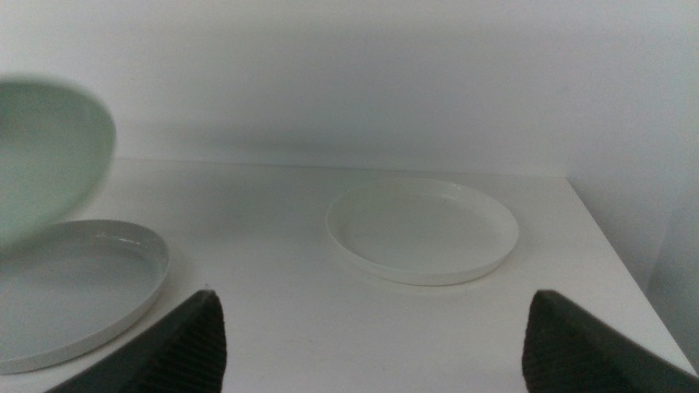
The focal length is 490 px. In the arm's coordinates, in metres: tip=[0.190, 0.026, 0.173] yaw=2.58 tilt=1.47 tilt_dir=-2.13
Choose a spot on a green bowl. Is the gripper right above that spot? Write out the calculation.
Green bowl: at (57, 124)
Spot straight below the gripper: below the picture
Error right in the picture ≈ -0.246 m
Error up in the picture ≈ 0.294 m
Picture right, in the arm's axes = (cos(yaw), sin(yaw)) = (cos(2.58), sin(2.58)) = (-0.846, 0.533)
Picture up, in the arm's axes = (-sin(yaw), cos(yaw)) = (-0.533, -0.846)
Move = error right × picture right + error up × picture up = -0.246 × (-0.846, 0.533) + 0.294 × (-0.533, -0.846) = (0.051, -0.380) m
Goal = tip + move = (0.190, 0.026) + (0.051, -0.380) = (0.241, -0.354) m
Distance to move = √(0.051² + (-0.380)²) = 0.383 m
Lined up (within 0.02 m)? 0.383 ≥ 0.02, so no
